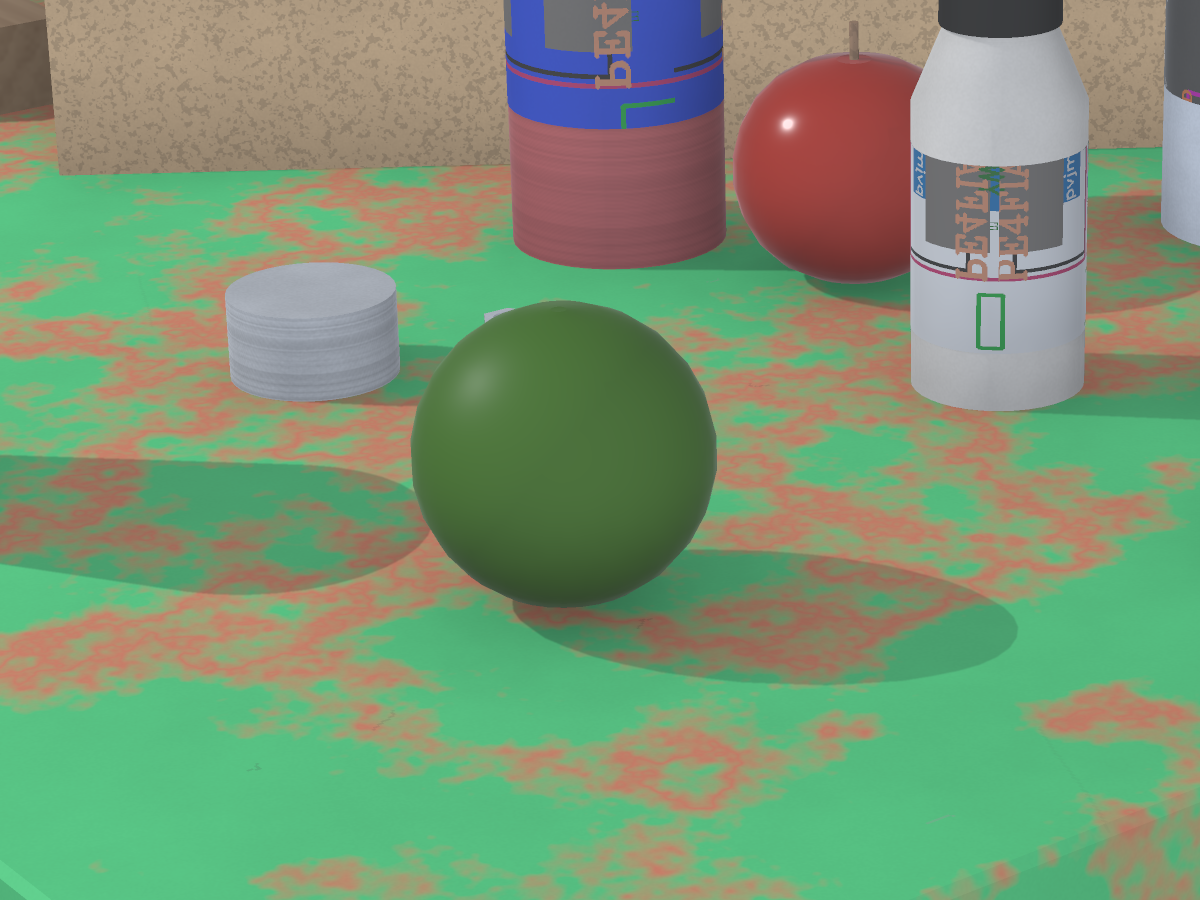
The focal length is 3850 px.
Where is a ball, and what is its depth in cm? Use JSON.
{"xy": [563, 454], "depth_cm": 80.4}
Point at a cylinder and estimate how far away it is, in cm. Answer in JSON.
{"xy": [312, 331], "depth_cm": 96.0}
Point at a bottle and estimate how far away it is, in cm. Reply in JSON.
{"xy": [998, 210], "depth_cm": 92.7}
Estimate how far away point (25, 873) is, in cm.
73.4
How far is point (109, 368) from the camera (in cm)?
99.4
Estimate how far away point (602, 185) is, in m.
1.047
